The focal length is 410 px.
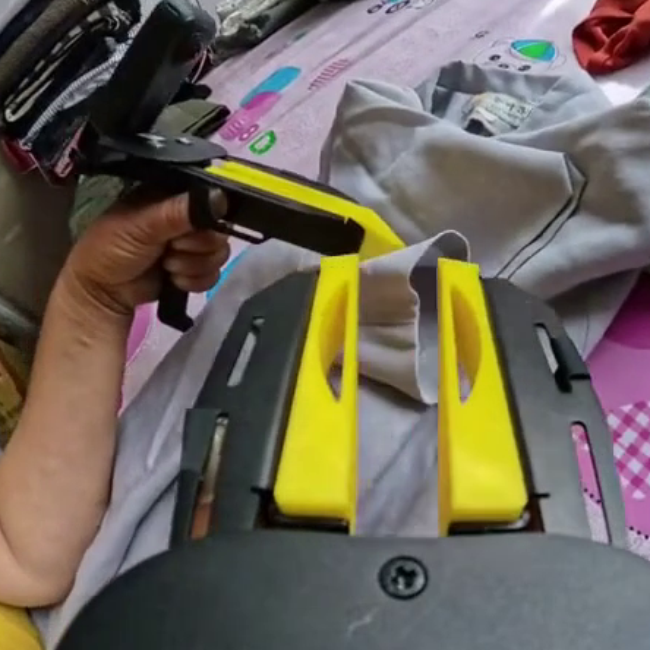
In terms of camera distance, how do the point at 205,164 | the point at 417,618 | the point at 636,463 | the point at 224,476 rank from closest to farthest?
the point at 417,618 < the point at 224,476 < the point at 636,463 < the point at 205,164

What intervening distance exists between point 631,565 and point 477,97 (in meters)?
0.324

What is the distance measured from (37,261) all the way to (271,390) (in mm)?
2147

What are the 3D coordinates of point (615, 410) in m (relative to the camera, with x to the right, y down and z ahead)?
(0.121, 0.041, 0.146)

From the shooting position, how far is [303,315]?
0.317 ft

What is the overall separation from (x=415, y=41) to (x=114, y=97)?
0.399 m

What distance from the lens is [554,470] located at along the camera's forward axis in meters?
0.063

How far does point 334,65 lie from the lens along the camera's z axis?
1.690ft

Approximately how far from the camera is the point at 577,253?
0.148 meters

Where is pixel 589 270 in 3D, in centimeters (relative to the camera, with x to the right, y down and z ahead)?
(10.9, -2.0, 14.7)

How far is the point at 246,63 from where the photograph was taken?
83.2 centimetres

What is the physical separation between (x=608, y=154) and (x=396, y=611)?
0.180 metres

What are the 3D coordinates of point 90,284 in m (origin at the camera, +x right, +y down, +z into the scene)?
(-0.142, -0.019, 0.229)

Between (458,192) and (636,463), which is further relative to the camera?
(458,192)

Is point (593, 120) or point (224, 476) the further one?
point (593, 120)

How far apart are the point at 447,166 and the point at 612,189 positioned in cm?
9.8

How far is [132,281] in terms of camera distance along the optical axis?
23.3cm

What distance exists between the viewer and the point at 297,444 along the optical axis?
0.074 meters

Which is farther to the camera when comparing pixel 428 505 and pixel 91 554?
pixel 91 554

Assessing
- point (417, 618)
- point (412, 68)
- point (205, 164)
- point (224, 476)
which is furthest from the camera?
point (412, 68)

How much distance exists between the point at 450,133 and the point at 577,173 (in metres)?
0.087

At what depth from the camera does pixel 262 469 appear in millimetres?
70

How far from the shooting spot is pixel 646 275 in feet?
0.526
